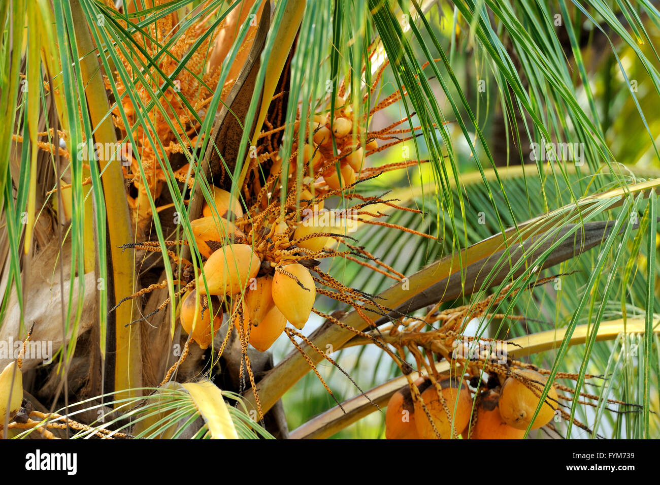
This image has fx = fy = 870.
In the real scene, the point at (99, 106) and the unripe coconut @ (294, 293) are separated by 70cm, point to point.
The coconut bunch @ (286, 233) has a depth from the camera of 226cm.
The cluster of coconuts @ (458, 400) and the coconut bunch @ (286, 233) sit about 76cm from each other.
